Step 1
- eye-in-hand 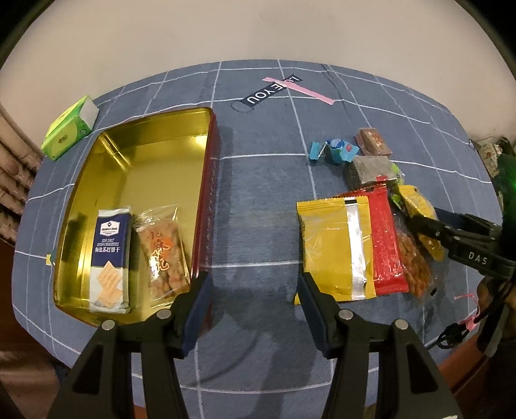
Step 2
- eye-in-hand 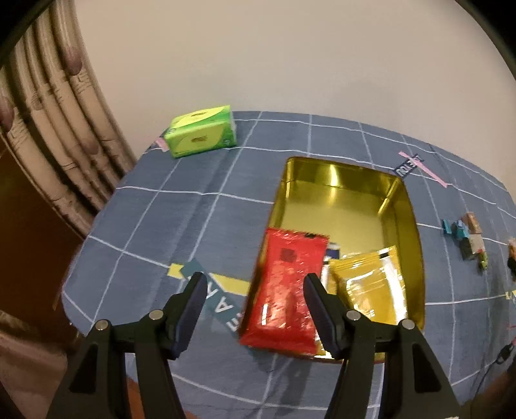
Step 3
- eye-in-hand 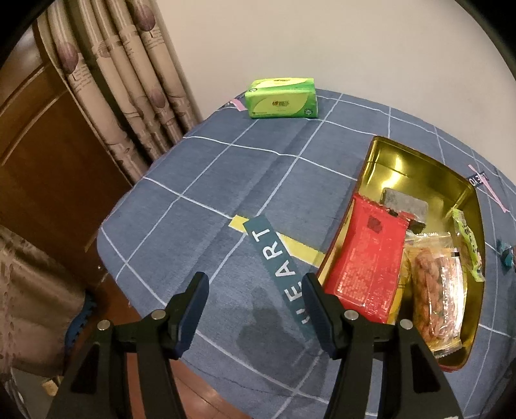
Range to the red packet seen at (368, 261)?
12.4 cm.
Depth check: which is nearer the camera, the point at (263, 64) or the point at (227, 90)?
The point at (263, 64).
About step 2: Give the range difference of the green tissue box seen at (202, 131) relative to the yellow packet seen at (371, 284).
17.6 cm.
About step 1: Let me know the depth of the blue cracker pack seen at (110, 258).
16.3 cm.
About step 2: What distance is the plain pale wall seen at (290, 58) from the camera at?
33.0 cm.
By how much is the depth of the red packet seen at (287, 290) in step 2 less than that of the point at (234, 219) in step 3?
7.6 cm.
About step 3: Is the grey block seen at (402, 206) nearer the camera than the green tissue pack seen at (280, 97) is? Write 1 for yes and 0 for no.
1
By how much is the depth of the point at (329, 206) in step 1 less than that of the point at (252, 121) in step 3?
17.3 cm.
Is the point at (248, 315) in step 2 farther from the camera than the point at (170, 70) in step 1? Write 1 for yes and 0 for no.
0
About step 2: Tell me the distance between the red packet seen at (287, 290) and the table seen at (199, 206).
18.7 cm.
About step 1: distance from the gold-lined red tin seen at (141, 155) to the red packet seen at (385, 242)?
30.6 cm.
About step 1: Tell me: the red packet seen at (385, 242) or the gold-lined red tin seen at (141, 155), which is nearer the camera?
The red packet.
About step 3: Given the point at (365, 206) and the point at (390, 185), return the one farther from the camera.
The point at (390, 185).
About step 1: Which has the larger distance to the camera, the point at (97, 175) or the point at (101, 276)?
The point at (97, 175).
